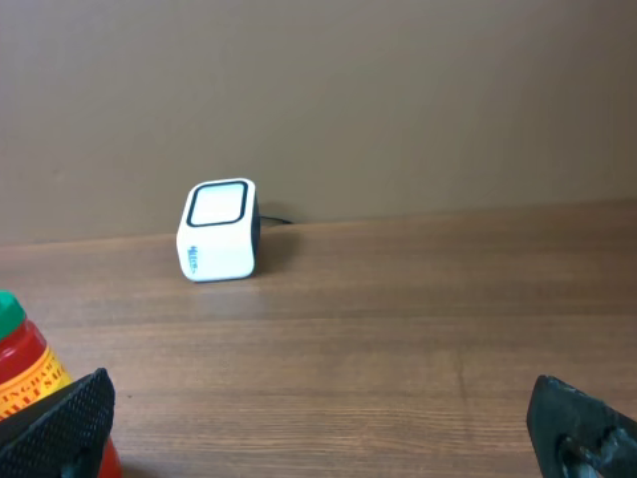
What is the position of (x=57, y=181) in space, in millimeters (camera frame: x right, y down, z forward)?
(-395, -88, 652)

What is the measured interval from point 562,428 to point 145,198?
654 mm

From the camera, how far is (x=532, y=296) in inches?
16.45

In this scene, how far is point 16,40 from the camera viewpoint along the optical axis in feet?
1.852

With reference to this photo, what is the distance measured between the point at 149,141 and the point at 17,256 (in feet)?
0.929

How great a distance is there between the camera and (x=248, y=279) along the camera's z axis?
1.685 feet

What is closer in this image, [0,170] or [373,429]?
[373,429]

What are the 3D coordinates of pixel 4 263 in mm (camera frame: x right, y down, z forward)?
(-470, 37, 643)

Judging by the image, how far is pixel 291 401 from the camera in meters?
0.337

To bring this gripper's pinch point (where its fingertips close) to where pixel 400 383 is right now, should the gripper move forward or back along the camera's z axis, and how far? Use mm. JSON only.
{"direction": "forward", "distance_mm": 245}

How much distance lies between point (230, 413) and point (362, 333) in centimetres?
13.6

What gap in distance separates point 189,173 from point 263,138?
12.4cm

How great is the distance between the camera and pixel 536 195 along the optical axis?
0.591 meters

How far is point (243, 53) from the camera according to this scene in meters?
0.546

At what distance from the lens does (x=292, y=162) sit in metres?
0.604

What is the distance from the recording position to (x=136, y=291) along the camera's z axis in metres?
0.520

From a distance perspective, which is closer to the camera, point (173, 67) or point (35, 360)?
point (35, 360)

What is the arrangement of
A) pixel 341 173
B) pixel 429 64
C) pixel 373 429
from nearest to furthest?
pixel 373 429, pixel 429 64, pixel 341 173

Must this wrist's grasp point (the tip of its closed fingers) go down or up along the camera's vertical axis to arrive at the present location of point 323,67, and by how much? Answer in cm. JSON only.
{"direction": "up", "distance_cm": 25.3}

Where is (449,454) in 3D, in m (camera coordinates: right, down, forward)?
(0.086, 0.141, 0.280)

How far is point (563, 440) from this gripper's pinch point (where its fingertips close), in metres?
0.049

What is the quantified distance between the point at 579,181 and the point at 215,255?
0.489 metres

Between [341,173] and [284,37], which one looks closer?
[284,37]

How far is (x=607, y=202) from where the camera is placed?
1.899 feet

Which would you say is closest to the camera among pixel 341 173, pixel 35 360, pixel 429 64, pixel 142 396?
pixel 35 360

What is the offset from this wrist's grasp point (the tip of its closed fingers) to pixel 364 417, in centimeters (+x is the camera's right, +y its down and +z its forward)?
(3.3, 9.6, 21.9)

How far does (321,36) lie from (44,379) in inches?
18.40
